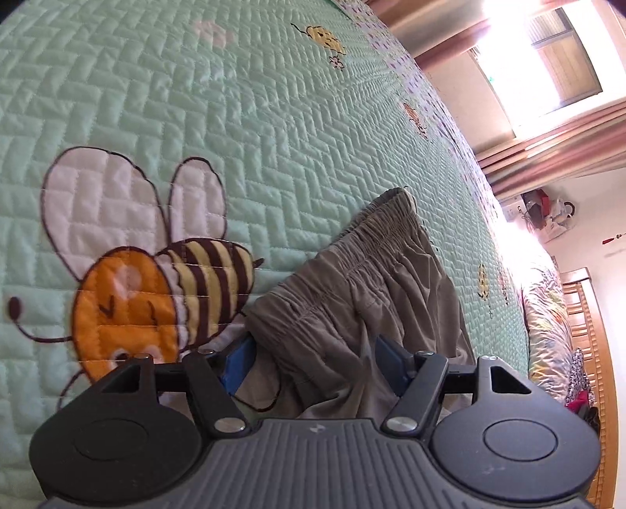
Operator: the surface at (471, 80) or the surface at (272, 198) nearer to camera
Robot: the surface at (272, 198)
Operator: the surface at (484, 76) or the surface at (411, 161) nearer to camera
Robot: the surface at (411, 161)
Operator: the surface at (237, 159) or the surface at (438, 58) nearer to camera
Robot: the surface at (237, 159)
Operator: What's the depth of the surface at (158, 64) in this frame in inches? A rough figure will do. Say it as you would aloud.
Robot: six inches
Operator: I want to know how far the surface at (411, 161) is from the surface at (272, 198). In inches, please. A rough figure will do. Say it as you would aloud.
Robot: thirteen inches
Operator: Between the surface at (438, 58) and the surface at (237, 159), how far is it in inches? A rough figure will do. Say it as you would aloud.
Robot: eighty-nine inches
